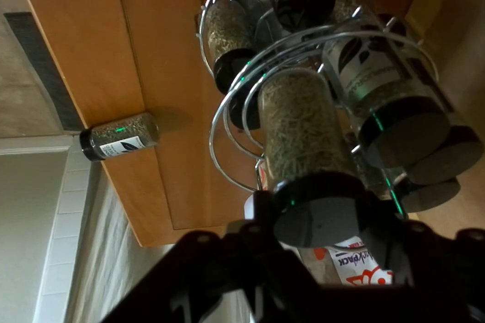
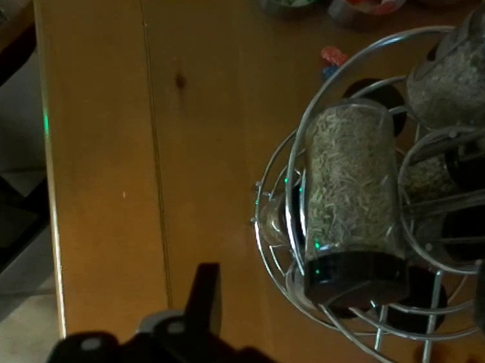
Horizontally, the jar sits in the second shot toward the right.
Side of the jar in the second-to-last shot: left.
